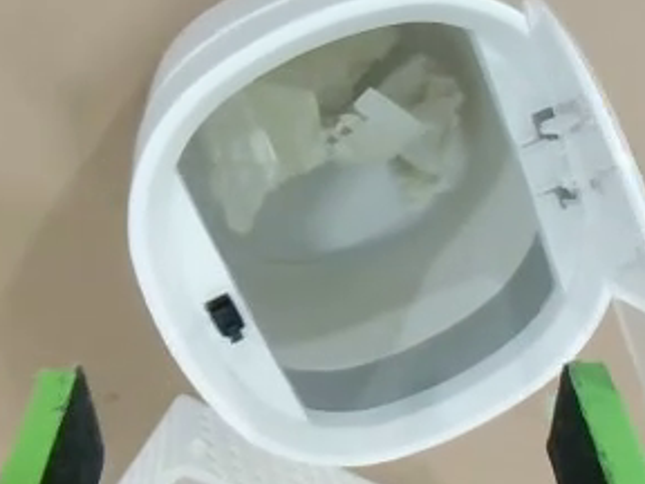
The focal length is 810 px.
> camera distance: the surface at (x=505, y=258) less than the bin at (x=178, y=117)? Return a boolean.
False
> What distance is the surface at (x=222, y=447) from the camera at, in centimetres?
33.8 centimetres.
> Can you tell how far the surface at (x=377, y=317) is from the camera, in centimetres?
31.5 centimetres.
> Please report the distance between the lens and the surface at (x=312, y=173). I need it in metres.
0.341 metres.
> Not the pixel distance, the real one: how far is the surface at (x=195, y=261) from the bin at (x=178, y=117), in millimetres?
41 millimetres.
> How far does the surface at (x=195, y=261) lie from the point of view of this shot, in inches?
8.5 inches.
